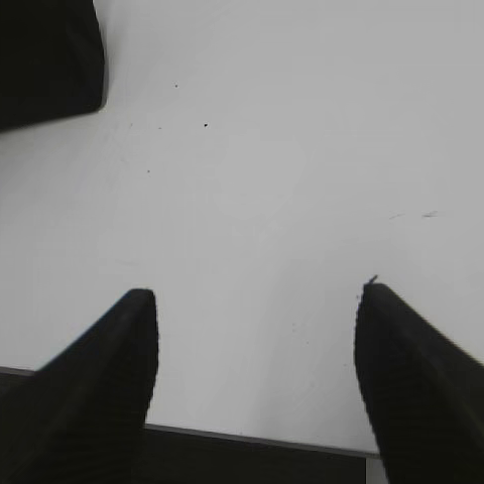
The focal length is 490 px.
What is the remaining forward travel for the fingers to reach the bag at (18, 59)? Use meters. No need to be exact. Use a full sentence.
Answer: Ignoring sideways offset, the bag at (18, 59) is ahead of the fingertips along the gripper's pointing direction by 0.36 m.
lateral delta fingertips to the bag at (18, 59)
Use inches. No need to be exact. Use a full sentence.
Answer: The side-to-side move that centers the gripper on the bag at (18, 59) is 8 in left.
